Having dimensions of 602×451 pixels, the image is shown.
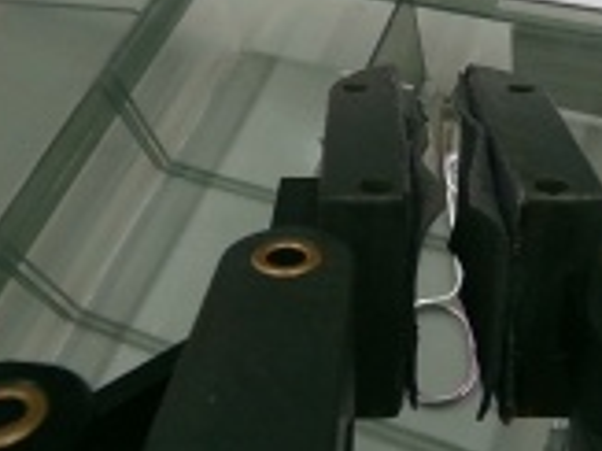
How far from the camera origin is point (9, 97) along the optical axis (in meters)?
0.25

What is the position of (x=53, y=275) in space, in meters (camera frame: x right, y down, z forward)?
(-0.061, 0.012, 0.209)

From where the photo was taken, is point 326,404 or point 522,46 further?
point 522,46

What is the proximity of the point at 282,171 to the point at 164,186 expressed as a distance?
0.03 m

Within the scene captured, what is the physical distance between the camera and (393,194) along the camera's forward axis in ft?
0.27

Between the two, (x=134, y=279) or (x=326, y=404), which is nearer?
(x=326, y=404)

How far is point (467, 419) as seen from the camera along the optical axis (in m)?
0.18

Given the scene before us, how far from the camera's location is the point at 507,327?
0.09 meters

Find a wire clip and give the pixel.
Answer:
[441,345]

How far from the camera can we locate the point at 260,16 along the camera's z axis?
8.98 inches

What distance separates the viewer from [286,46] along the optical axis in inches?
9.28

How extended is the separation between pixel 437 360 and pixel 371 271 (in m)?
0.11

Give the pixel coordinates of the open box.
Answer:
(53, 208)

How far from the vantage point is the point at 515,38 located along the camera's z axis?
19.1cm

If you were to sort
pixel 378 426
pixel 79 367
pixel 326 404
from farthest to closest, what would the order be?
1. pixel 79 367
2. pixel 378 426
3. pixel 326 404

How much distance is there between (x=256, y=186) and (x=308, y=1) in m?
0.05

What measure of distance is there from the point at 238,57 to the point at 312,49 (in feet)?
0.09

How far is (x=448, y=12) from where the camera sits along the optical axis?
0.632ft

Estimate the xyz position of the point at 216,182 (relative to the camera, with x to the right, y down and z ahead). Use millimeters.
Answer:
(-23, -12, 227)
